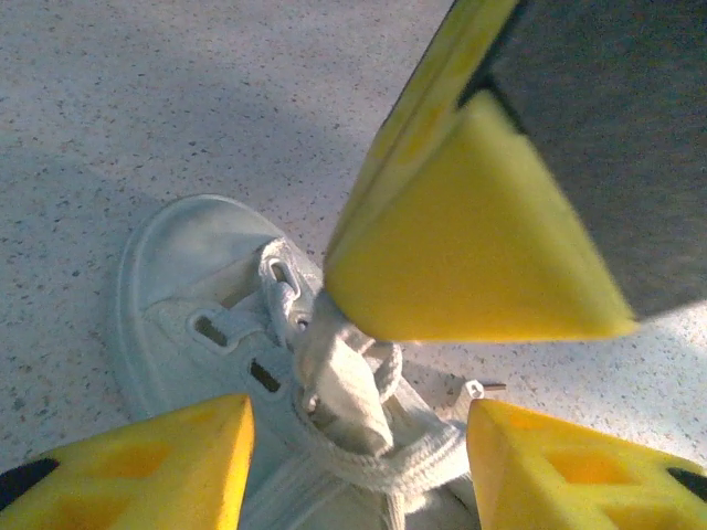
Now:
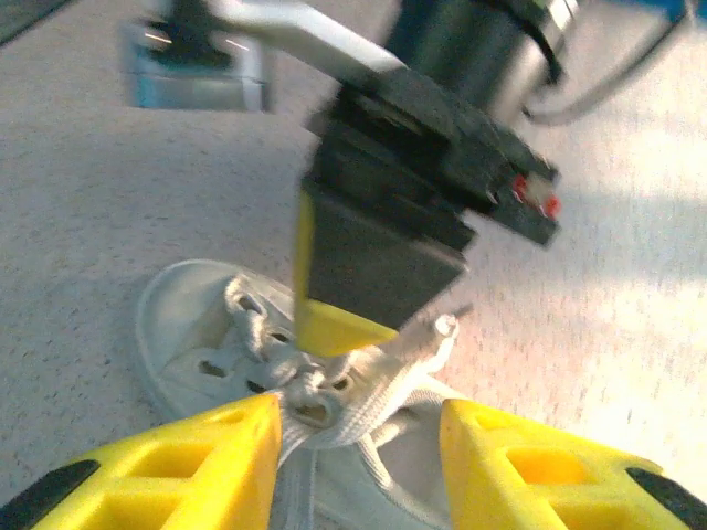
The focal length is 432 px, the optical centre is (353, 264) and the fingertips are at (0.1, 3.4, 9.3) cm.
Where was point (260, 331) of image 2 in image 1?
[289, 311]
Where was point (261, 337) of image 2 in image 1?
[289, 318]
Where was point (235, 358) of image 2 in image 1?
[249, 329]
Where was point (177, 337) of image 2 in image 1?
[182, 275]
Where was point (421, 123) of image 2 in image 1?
out of view
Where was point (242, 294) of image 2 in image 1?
[279, 260]
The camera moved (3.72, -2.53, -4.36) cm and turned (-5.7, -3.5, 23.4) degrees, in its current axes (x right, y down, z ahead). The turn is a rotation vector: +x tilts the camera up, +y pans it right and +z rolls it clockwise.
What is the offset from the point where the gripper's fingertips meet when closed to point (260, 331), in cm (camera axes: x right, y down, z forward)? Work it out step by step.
In image 1: (289, 311)
Lens distortion: small
Corrected for the turn = (289, 311) rotated by (5.7, 3.5, -23.4) degrees = (330, 285)
Shift in x = 330 - 260 = 70 px
Pixels from centre = 330 - 353 = -23 px
Depth = (focal length · move right - pixels from centre · move ahead) / shift = (432 · 3.72 - (-23) · (-4.36)) / 70 = (1607.04 - 100.28) / 70 = 1506.76 / 70 = 21.5 cm
Right of the camera = (x - centre x) · depth / focal length = (260 - 353) · 21.5 / 432 = -4.6 cm
Down from the camera = (y - centre y) · depth / focal length = (331 - 264) · 21.5 / 432 = 3.3 cm
Offset = (right, down, depth) - fingertips = (-4.6, 3.3, 21.5) - (0.1, 3.4, 9.3) = (-4.7, -0.1, 12.2) cm
Between the fingers? no
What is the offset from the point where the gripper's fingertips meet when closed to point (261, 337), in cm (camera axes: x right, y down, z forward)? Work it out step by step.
In image 1: (289, 318)
Lens distortion: small
Corrected for the turn = (289, 318) rotated by (5.7, 3.5, -23.4) degrees = (333, 291)
Shift in x = 333 - 261 = 72 px
Pixels from centre = 333 - 353 = -20 px
Depth = (focal length · move right - pixels from centre · move ahead) / shift = (432 · 3.72 - (-20) · (-4.36)) / 72 = (1607.04 - 87.2) / 72 = 1519.84 / 72 = 21.1 cm
Right of the camera = (x - centre x) · depth / focal length = (261 - 353) · 21.1 / 432 = -4.5 cm
Down from the camera = (y - centre y) · depth / focal length = (337 - 264) · 21.1 / 432 = 3.6 cm
Offset = (right, down, depth) - fingertips = (-4.5, 3.6, 21.1) - (0.1, 3.4, 9.3) = (-4.6, 0.2, 11.8) cm
Between the fingers? no
